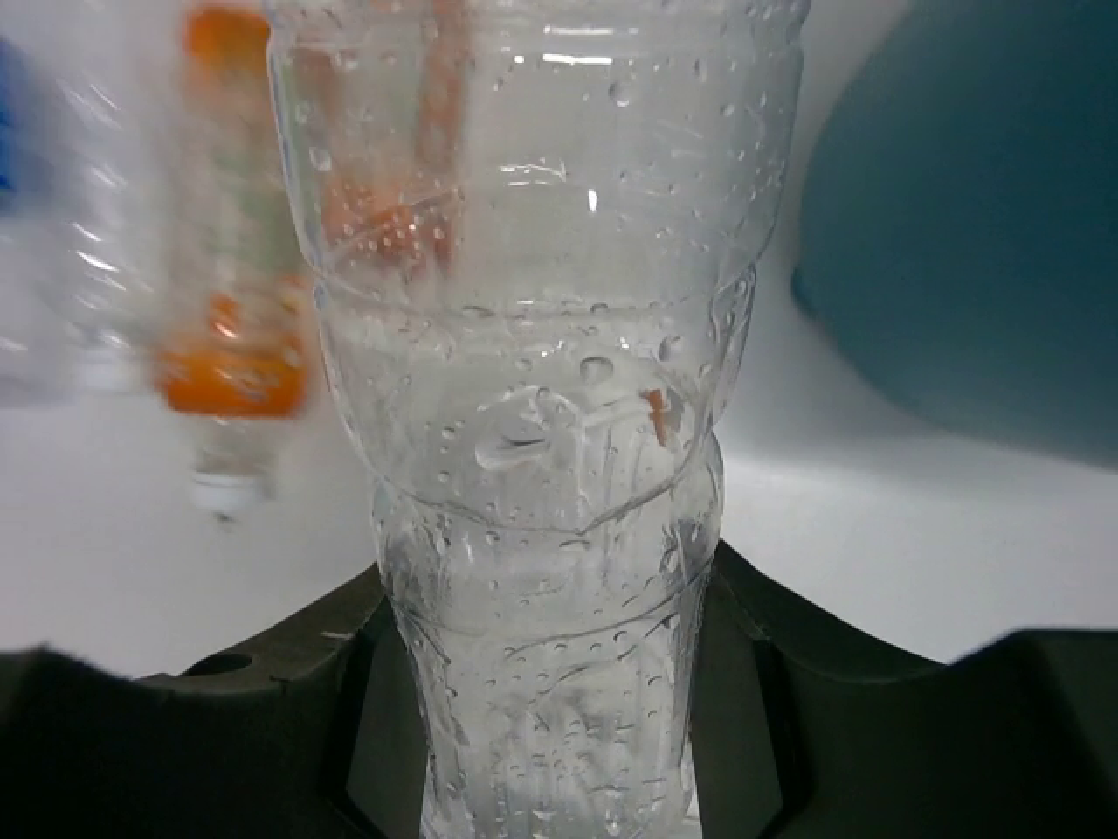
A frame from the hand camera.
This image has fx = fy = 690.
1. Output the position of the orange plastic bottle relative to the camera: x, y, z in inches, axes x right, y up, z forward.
(-5.6, 1.0, 11.6)
